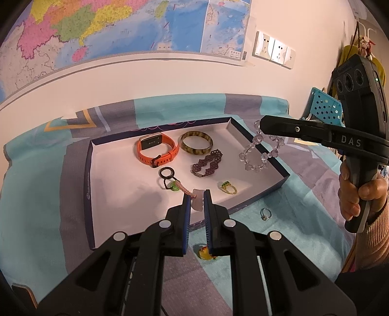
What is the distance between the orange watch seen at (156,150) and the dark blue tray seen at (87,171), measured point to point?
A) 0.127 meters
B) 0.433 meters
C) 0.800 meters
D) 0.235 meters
A)

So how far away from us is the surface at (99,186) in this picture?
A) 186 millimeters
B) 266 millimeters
A)

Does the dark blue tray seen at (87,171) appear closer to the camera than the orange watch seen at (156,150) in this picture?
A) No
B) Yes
B)

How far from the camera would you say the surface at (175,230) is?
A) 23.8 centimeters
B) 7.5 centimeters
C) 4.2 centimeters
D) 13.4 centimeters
B)

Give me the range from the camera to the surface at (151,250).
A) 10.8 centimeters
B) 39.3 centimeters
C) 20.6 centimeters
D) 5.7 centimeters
D)

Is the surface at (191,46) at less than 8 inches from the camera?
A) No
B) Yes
A)

